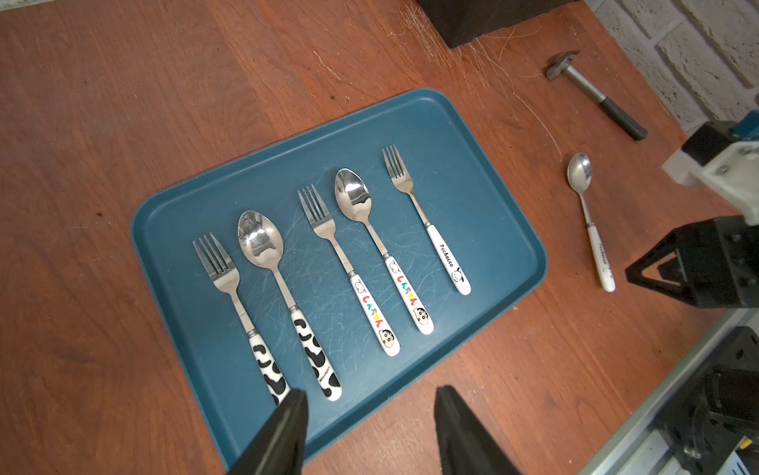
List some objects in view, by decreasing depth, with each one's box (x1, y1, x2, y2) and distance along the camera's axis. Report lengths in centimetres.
1. hammer: [546, 50, 648, 141], 38.9 cm
2. silver spoon: [567, 153, 616, 292], 34.9 cm
3. silver fork: [383, 145, 471, 295], 31.0 cm
4. blue tray: [131, 89, 547, 467], 30.8 cm
5. silver fork: [298, 184, 400, 356], 27.8 cm
6. silver spoon: [335, 168, 434, 334], 27.6 cm
7. silver fork: [193, 233, 290, 406], 25.3 cm
8. silver spoon: [238, 211, 342, 401], 24.8 cm

